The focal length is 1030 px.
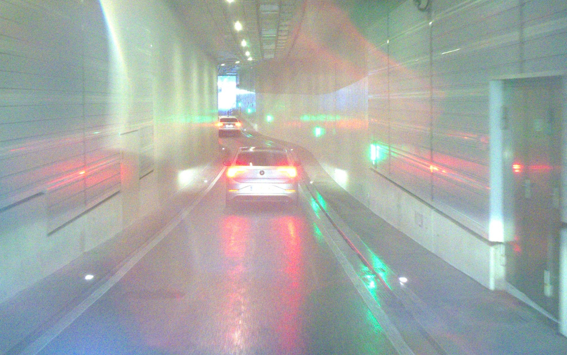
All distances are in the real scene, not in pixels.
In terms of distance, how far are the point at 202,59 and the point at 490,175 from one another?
2650 centimetres

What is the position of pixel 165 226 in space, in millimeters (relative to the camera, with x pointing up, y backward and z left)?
(-914, -19409, 2222)

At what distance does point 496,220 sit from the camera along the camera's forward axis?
10.8 meters

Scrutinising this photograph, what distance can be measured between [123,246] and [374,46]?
32.4 feet

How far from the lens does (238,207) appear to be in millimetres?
23012

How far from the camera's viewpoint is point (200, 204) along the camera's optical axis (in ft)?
85.0

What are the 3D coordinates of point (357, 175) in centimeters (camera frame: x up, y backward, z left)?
(5, -2910, -208)

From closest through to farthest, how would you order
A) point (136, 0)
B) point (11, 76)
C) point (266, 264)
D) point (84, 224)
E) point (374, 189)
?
point (11, 76), point (84, 224), point (136, 0), point (266, 264), point (374, 189)

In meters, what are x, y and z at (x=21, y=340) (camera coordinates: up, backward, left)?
(-1.30, -8.30, 2.11)

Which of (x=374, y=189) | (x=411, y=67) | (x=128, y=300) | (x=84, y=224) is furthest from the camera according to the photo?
(x=374, y=189)

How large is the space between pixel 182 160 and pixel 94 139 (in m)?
14.0

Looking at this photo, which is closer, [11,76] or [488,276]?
[11,76]

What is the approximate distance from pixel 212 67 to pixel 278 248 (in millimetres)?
20006

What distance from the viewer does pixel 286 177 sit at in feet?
75.6

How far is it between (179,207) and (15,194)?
48.4ft

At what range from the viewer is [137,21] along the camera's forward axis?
19116 millimetres

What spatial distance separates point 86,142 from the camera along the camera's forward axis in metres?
13.8

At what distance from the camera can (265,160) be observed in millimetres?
23065

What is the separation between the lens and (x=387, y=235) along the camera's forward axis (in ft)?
58.3

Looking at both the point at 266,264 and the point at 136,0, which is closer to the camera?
the point at 136,0

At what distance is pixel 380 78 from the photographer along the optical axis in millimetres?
22314

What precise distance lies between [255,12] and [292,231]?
6.20 meters

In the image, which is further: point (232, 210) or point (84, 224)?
point (232, 210)
